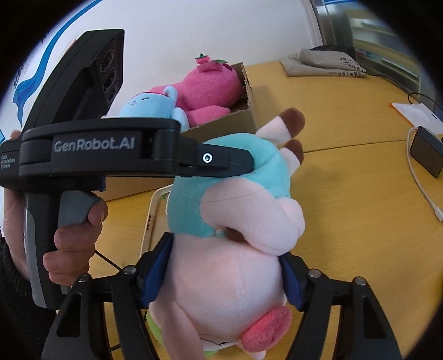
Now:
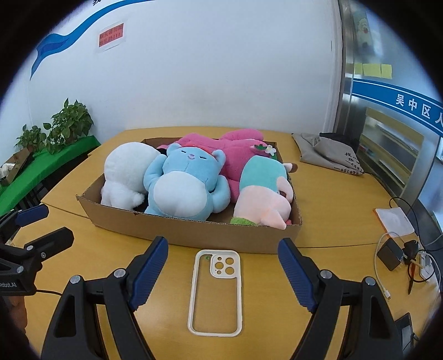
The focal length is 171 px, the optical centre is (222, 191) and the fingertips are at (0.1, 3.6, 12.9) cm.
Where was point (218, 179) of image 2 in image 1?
[172, 112]
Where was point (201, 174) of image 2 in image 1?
[145, 112]
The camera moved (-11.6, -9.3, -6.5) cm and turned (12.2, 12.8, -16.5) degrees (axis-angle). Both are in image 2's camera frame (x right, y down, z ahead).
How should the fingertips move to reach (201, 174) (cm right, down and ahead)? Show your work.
Same point in image 1: (145, 112)
Lens distortion: too large to triangulate
Depth by eye ≈ 31.8 cm
Right of the camera = (x - centre x) * depth / focal length = (201 - 222) * 31.8 / 171 = -3.9 cm
Down from the camera = (y - centre y) * depth / focal length = (174 - 191) * 31.8 / 171 = -3.2 cm
Offset = (right, down, depth) - fingertips = (-3.9, -3.2, 31.8) - (0.1, 3.6, 12.9) = (-4.0, -6.8, 18.9) cm
Between the fingers? no
